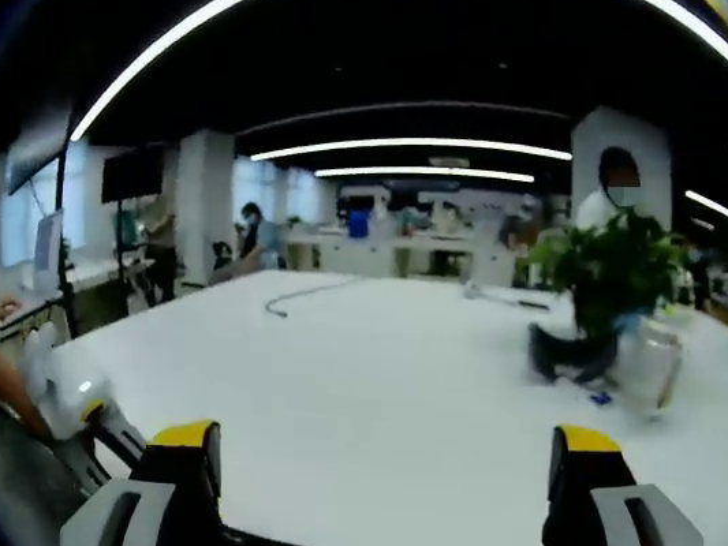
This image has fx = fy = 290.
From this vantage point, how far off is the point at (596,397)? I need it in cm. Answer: 32.4 centimetres.
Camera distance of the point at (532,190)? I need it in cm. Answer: 379.4 centimetres.
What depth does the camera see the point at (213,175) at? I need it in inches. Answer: 133.7 inches.
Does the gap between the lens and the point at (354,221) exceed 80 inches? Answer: Yes.
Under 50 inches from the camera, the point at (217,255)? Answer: No.
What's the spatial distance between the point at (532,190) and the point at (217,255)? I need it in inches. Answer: 175.9 inches.
